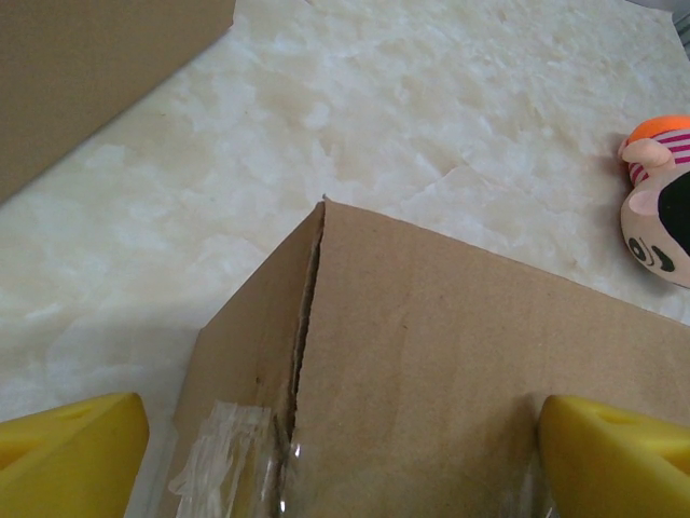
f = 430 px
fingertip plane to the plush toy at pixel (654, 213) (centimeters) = 26
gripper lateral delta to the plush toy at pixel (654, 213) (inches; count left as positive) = -10
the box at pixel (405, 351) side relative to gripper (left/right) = right
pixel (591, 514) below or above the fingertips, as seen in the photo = below
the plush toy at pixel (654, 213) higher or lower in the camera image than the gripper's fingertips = higher
